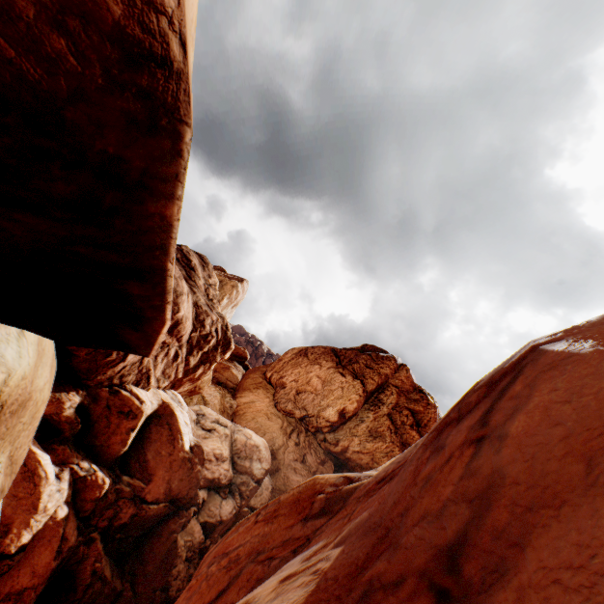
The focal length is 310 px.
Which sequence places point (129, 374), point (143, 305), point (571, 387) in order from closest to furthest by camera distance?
point (143, 305)
point (571, 387)
point (129, 374)

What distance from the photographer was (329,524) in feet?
20.7

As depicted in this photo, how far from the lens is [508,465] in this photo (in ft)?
7.96

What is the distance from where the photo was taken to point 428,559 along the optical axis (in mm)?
2357

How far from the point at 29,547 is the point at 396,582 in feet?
50.5

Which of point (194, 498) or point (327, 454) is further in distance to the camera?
point (327, 454)

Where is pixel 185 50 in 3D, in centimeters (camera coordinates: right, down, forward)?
(-41, -89, 110)

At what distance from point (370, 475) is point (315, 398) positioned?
28.3 meters

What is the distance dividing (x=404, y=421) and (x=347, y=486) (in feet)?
91.7

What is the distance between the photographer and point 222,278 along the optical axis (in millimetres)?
41198

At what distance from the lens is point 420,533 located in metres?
2.69

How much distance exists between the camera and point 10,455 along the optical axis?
3874mm

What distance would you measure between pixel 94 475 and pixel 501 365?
54.5 feet

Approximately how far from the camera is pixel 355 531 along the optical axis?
4.53 metres

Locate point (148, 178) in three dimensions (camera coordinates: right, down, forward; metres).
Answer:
(-0.64, -0.52, 1.29)

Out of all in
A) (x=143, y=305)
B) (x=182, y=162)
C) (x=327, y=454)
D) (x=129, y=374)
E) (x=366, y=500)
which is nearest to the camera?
(x=182, y=162)

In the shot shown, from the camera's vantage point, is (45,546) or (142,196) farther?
(45,546)

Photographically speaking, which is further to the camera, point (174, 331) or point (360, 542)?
point (174, 331)

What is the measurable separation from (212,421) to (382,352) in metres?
24.8

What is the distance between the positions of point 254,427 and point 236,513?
10.1m

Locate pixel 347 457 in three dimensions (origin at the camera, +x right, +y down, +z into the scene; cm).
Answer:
(509, 1747, 3442)

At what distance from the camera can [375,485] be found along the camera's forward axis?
6.63 meters

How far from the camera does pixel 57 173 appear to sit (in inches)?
43.4
